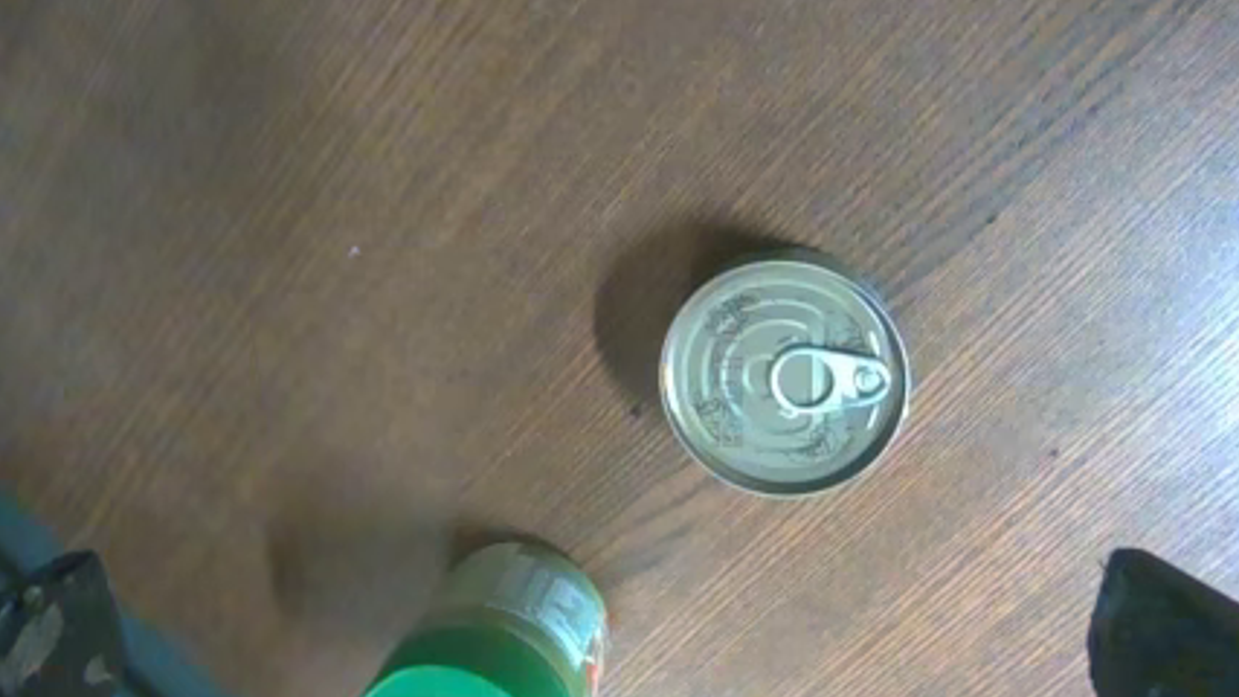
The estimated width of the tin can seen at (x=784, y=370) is 7.5cm.
